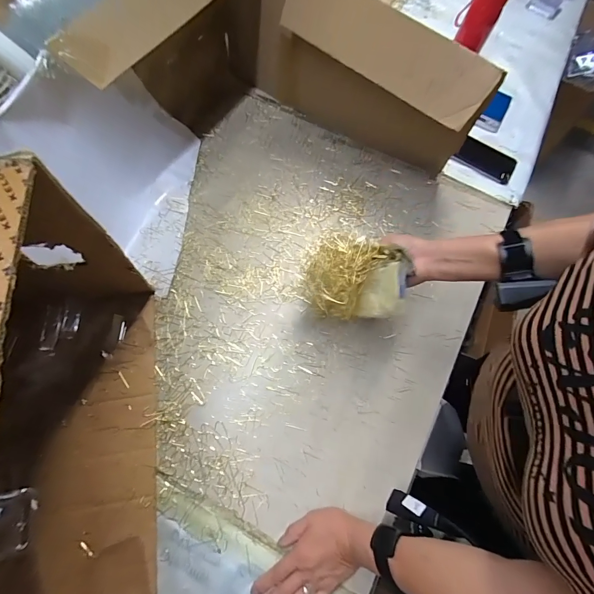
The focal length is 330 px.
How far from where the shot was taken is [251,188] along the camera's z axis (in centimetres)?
68.0

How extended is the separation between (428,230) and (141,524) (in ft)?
2.222

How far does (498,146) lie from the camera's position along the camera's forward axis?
0.770 meters

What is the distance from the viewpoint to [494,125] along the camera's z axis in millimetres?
787

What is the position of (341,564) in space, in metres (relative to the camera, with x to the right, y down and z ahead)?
(0.057, 0.341, 0.426)

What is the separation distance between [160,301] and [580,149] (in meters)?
2.286

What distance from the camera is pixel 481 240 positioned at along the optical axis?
44.8 cm

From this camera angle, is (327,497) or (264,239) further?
(264,239)

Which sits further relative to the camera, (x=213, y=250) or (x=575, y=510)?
(x=213, y=250)

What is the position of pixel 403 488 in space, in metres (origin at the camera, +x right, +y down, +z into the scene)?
(0.152, 0.275, 0.478)

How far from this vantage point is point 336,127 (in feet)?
2.713

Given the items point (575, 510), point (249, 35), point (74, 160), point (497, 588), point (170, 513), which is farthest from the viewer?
point (249, 35)

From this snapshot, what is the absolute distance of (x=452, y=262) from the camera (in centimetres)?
45.1

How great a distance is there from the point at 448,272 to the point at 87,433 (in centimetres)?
56.6

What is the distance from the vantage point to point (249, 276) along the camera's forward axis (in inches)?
23.77

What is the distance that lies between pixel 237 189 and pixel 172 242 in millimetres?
171

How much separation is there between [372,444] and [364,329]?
182 mm

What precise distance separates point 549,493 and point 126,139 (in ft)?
2.397

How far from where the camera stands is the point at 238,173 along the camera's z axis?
69.9 cm

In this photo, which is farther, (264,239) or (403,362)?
(264,239)

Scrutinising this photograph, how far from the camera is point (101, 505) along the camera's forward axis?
1.496 feet

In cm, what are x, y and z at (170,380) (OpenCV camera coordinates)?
(-20.0, 13.2, 53.1)

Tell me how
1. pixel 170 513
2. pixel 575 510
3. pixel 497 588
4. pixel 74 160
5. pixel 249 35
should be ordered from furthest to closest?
1. pixel 249 35
2. pixel 74 160
3. pixel 170 513
4. pixel 497 588
5. pixel 575 510
